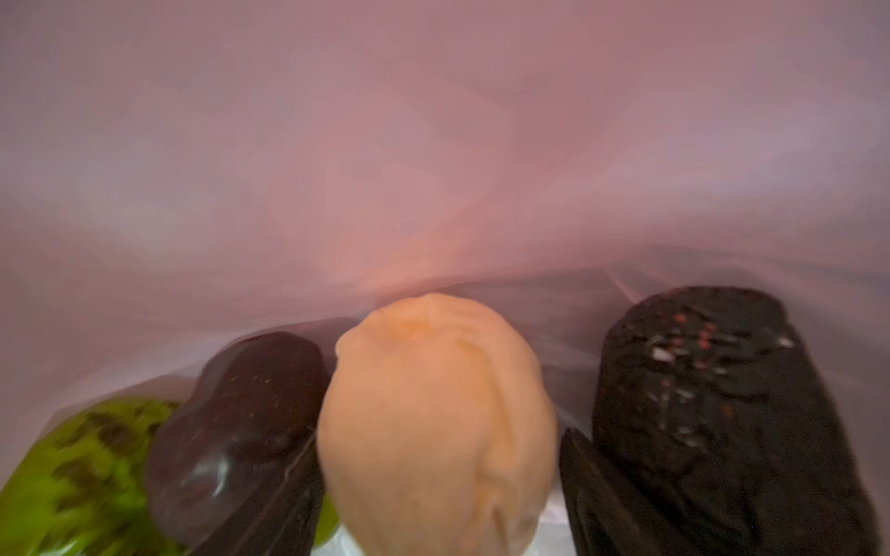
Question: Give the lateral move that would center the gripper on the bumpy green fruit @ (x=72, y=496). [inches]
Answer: From here, 4.1 inches left.

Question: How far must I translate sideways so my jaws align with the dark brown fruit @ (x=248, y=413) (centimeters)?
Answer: 5.7 centimeters left, more or less.

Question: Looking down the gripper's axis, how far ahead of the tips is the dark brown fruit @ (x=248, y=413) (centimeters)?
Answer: 0.5 centimeters or so.

